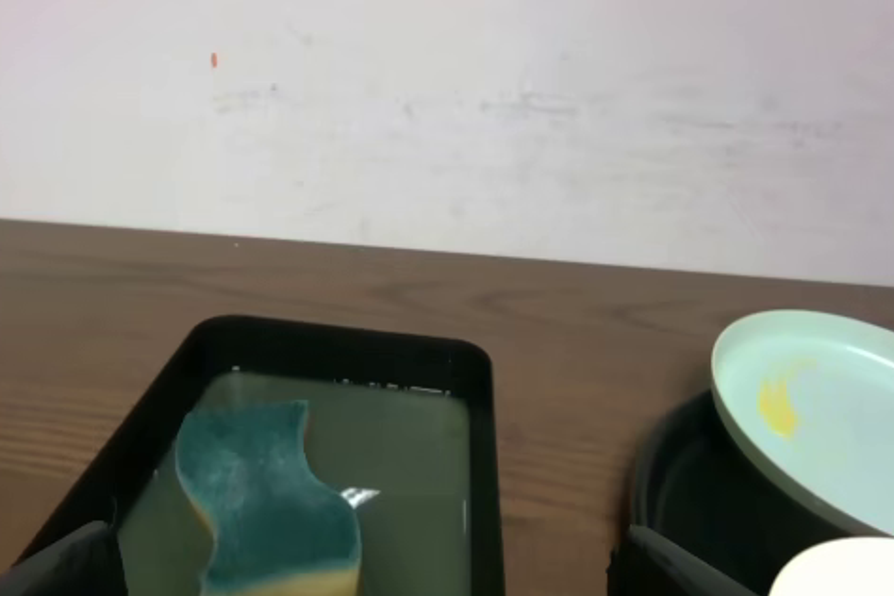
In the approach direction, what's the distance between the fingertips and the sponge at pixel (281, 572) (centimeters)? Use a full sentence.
The forward distance from the fingertips along the tool axis to the sponge at pixel (281, 572) is 11.0 cm.

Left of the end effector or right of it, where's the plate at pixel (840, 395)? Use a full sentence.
Aligning the TCP with the plate at pixel (840, 395) requires a shift to the right.

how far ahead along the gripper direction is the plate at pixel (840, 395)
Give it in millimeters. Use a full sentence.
Moving straight along its axis, the tool tip reaches the level of the plate at pixel (840, 395) after 258 mm.

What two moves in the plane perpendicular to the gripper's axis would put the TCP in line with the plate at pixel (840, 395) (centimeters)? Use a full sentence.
To line the gripper up with the plate at pixel (840, 395) in its own frame, it should move 29.7 cm right and 12.6 cm down.

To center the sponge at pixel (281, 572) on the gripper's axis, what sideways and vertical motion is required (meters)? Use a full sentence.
To center the sponge at pixel (281, 572) on the tool axis, the gripper moves 0.035 m left and 0.120 m down.

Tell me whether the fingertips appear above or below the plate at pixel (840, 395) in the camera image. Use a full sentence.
In the camera image, the fingertips are below the plate at pixel (840, 395).

